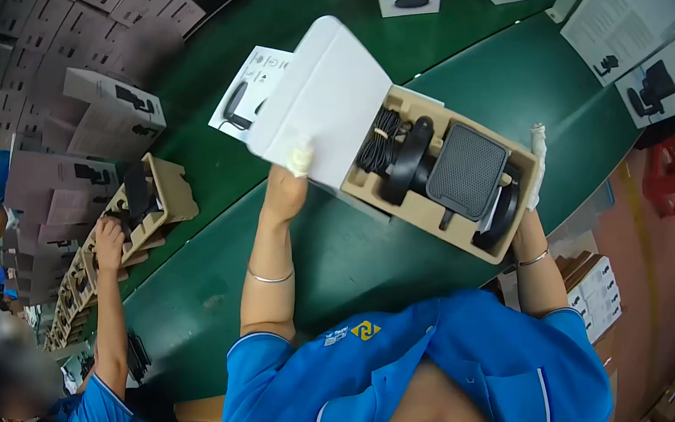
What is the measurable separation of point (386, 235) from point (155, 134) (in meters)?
0.572

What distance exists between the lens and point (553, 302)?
0.977ft

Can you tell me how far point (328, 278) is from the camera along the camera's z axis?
1.426 feet

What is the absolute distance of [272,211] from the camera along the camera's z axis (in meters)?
0.296

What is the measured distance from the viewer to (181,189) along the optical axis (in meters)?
0.479

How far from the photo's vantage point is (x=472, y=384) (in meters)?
0.150

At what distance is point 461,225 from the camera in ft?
0.947

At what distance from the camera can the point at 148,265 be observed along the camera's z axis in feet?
1.785

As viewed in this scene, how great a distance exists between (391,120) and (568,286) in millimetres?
1006

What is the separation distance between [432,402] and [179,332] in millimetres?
597

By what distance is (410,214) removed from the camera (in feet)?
1.001

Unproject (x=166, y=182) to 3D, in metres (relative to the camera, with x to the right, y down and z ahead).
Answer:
(-0.321, -0.053, 0.433)

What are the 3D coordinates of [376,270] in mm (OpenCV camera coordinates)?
(61, 93, 413)

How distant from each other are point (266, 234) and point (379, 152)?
0.551 feet

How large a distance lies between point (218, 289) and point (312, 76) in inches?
17.89

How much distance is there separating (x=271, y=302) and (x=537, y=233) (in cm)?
38.8

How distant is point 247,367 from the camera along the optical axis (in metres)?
0.261

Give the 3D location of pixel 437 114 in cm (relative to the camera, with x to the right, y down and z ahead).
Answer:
(12.2, -11.7, 29.6)
